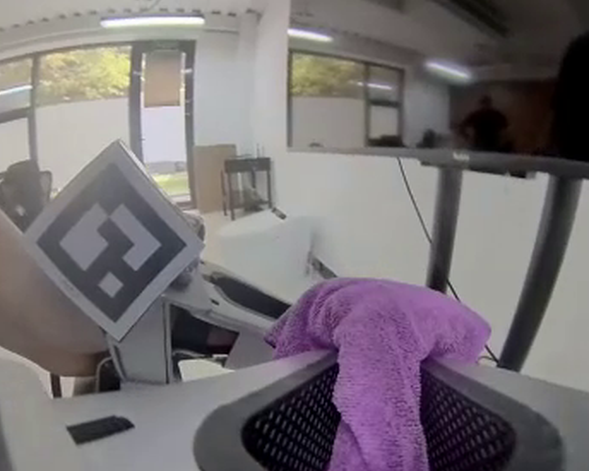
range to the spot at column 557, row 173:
13 cm
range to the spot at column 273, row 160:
272 cm
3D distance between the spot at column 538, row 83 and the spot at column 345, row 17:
40 cm
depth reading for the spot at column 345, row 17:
39 cm
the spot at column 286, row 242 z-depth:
184 cm
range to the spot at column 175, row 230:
14 cm
